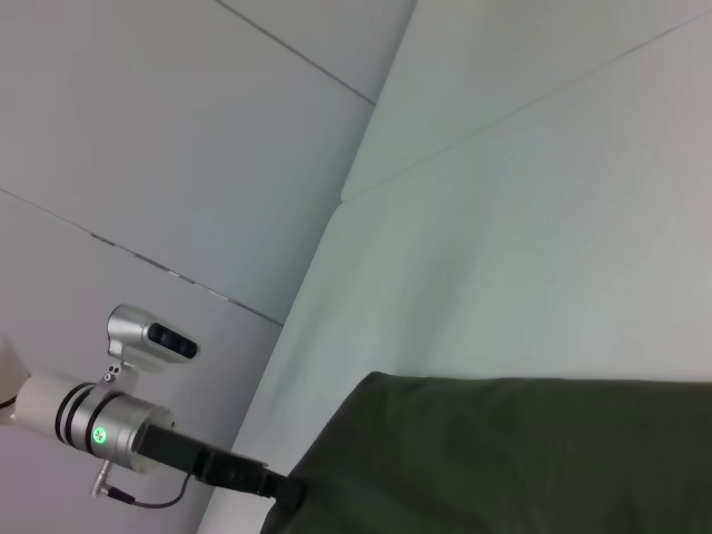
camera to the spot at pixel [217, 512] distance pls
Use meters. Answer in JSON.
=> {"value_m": 0.900}
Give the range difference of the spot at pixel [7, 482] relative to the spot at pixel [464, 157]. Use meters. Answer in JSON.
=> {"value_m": 0.184}
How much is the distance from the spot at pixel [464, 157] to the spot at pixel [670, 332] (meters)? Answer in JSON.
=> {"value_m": 0.390}
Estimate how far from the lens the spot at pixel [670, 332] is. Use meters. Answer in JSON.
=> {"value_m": 0.381}
